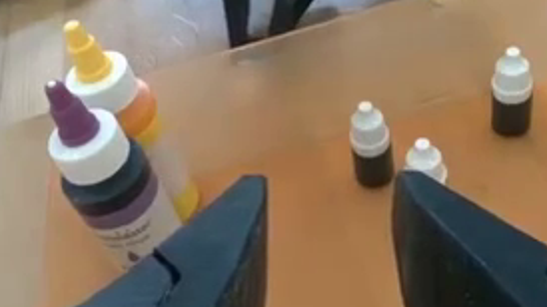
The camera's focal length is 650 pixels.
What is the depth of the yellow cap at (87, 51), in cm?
25.0
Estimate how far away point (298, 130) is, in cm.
34.3
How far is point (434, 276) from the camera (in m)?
0.089
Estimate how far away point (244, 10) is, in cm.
39.4
